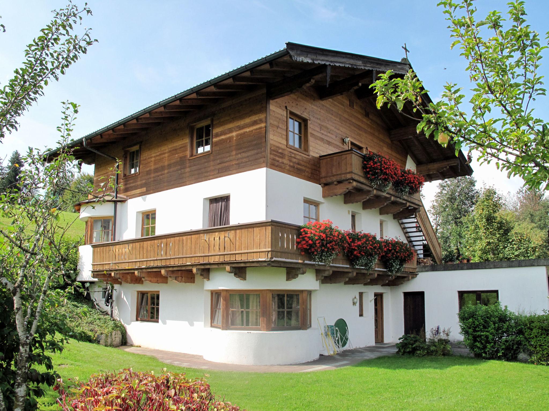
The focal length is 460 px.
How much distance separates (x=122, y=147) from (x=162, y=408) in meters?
15.8

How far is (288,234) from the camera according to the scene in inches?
478

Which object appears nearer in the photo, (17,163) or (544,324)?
(17,163)

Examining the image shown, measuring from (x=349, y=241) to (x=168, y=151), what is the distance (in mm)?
7091

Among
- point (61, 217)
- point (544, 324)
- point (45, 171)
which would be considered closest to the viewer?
point (45, 171)

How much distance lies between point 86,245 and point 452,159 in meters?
16.2

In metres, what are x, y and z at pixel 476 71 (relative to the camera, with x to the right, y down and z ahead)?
(2.07, -1.37, 4.75)

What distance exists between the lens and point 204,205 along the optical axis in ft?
48.6

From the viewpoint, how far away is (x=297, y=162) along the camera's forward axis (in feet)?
46.9

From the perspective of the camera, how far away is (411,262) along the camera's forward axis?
60.6ft

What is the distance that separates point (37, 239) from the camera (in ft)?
15.4

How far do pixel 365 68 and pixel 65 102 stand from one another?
10.7 meters

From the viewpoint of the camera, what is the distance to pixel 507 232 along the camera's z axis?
2478 cm

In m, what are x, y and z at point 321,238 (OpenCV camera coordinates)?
(1.28, 0.89, 12.64)

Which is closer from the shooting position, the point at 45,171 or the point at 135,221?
the point at 45,171

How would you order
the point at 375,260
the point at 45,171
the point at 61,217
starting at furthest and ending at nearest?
the point at 375,260
the point at 61,217
the point at 45,171

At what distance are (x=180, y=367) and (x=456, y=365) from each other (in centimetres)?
707

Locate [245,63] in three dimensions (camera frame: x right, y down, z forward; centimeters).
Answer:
(-80, -389, 1264)

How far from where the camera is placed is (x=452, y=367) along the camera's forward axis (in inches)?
466

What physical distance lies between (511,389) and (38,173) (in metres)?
9.43

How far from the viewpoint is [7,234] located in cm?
491

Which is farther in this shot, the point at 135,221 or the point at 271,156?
the point at 135,221

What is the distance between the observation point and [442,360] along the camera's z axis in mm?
13148
